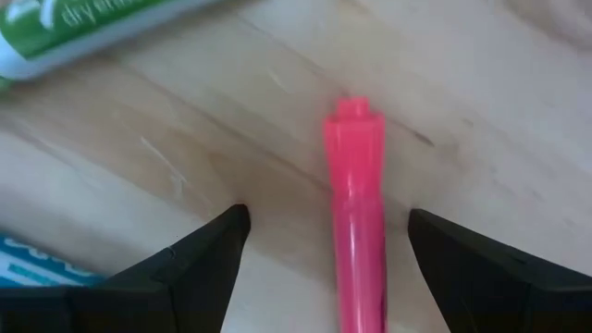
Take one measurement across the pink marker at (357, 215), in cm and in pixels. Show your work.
Real size: about 1.5 cm
Opposite edges: (334, 215), (383, 215)
Size in pixels = 383 - 334 = 49 px
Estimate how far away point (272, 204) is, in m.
0.097
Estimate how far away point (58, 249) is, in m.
0.099
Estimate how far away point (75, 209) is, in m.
0.095
